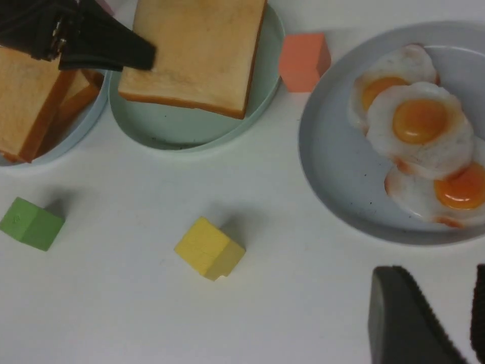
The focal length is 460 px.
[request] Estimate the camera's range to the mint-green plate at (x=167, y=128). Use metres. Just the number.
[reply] 0.449
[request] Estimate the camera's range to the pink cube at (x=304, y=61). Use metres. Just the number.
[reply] 0.384
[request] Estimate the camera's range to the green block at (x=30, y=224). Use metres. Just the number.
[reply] 0.417
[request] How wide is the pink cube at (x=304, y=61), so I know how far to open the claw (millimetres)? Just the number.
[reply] 47
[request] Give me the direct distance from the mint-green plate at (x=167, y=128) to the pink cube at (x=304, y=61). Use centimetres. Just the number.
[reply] 15.0
